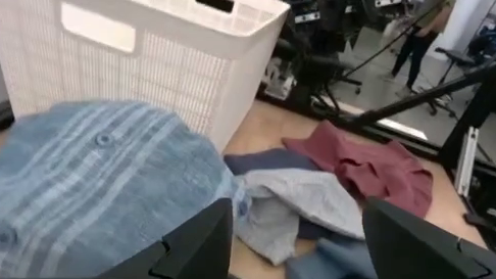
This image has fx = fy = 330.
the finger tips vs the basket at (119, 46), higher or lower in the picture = lower
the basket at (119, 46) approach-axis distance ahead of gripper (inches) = 10.2
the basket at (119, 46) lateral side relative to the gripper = left
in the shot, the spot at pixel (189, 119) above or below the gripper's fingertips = above
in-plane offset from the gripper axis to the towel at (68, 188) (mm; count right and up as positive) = [-156, -55]
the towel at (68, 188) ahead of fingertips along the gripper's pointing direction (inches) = 4.8
